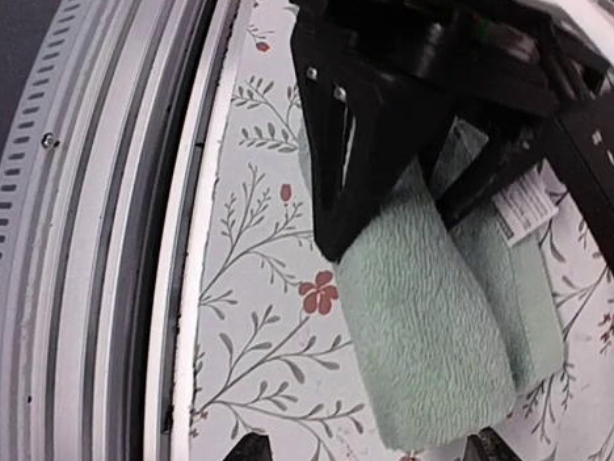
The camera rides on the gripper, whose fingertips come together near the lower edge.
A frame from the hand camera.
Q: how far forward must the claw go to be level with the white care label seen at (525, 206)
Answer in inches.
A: 4.3 in
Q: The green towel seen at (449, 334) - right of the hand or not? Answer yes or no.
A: yes
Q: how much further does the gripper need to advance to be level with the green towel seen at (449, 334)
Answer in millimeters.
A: 43 mm
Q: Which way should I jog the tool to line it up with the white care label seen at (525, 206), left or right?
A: right
